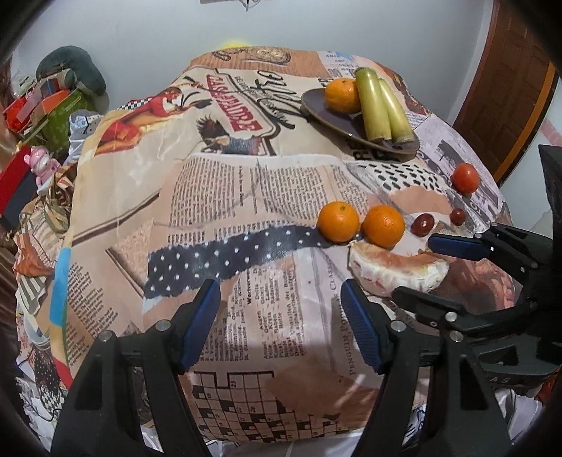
Q: Find the distance between the spot at column 414, row 333 and the camera. In millimeters, please. No need to be exact.
A: The camera is 64 mm from the spot at column 414, row 333.
Q: Give me the depth of the spot at column 248, row 69. In millimeters, please. No need to be exact.
A: Looks like 395 mm.
Q: Is the spot at column 353, row 203 in front of the spot at column 296, row 333, as seen from the camera?
A: no
Q: More than 200 mm between the camera and the spot at column 321, row 229?
A: no
Q: Under 55 mm from the camera, the spot at column 278, row 313?
A: no
Q: The spot at column 248, row 69 is how far from the spot at column 296, row 333 in millimeters? No need to be exact.
A: The distance is about 511 mm.
